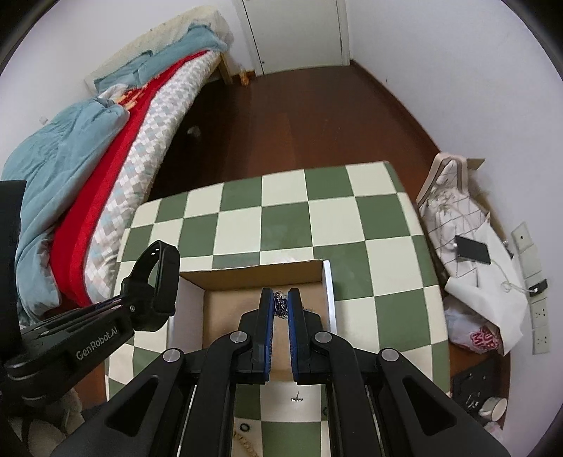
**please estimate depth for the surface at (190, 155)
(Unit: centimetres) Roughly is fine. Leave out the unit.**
118

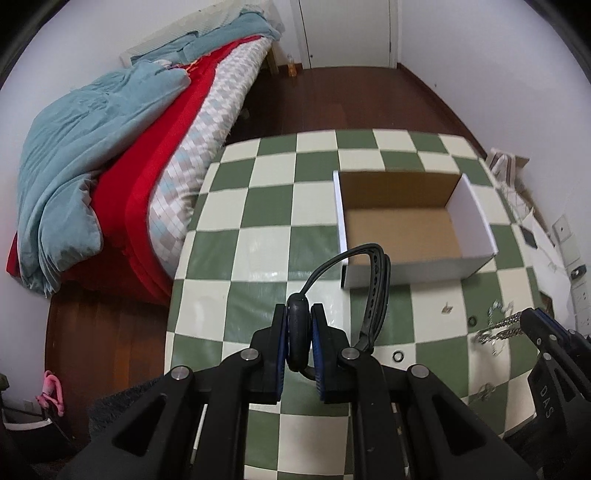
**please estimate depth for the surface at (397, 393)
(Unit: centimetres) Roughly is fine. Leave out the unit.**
6

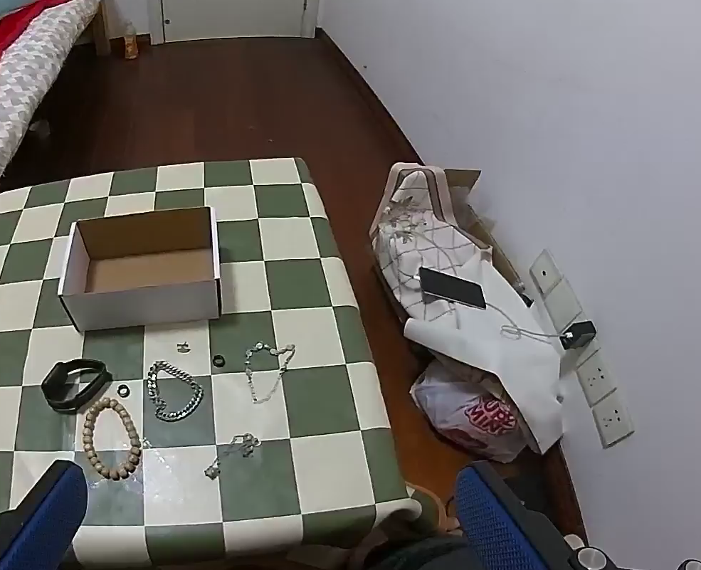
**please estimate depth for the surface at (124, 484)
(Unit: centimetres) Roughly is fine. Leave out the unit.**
35

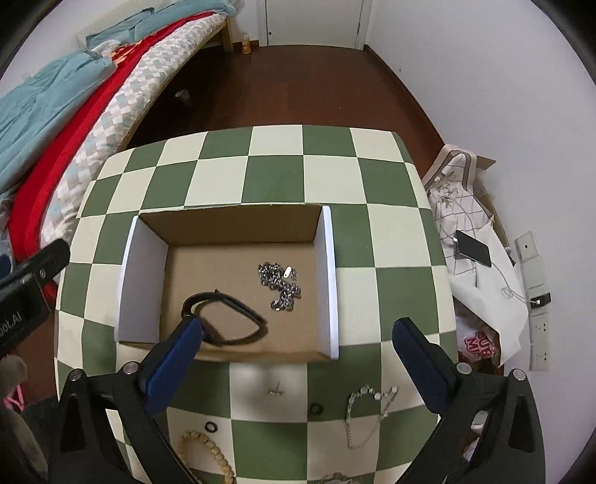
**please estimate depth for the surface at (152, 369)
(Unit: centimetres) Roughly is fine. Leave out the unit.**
6

